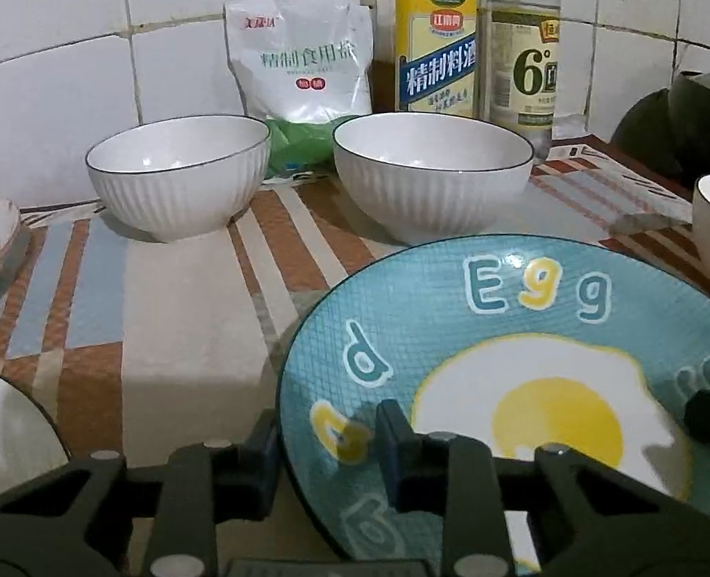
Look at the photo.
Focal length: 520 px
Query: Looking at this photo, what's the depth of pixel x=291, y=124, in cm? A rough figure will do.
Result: Pixel x=291, y=124 sits about 36 centimeters away.
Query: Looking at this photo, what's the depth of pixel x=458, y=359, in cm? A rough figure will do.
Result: Pixel x=458, y=359 sits about 21 centimeters away.
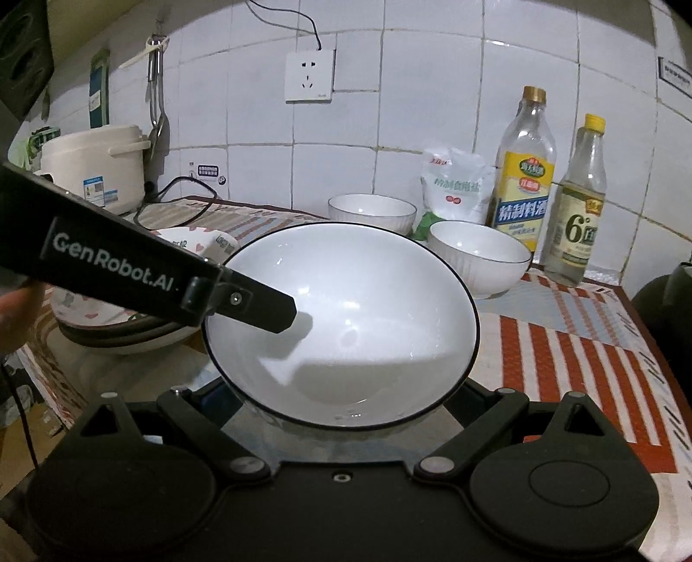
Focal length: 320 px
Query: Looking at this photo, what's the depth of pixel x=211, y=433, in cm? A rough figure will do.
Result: Pixel x=211, y=433 sits about 7 centimeters away.
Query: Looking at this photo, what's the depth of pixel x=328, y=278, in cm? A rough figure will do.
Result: Pixel x=328, y=278 sits about 17 centimeters away.
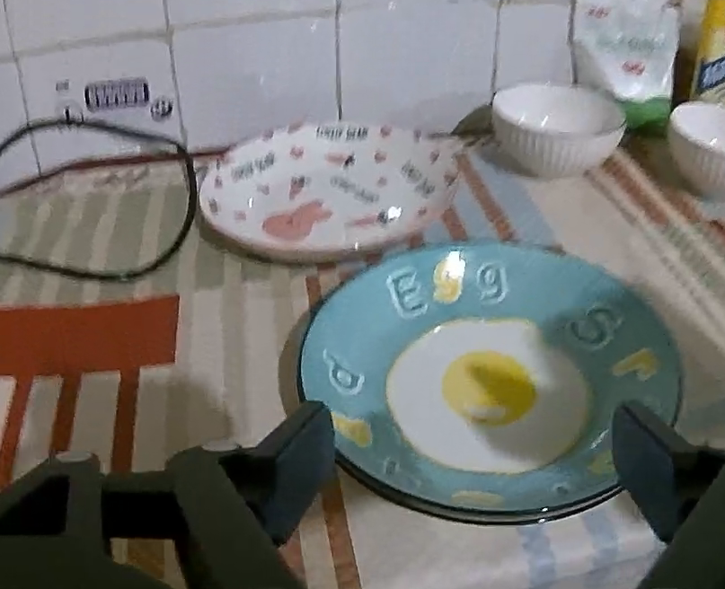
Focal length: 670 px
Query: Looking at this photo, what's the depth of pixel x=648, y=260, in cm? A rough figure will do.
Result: Pixel x=648, y=260 sits about 45 centimeters away.
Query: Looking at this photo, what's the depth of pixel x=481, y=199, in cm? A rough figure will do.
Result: Pixel x=481, y=199 sits about 53 centimeters away.
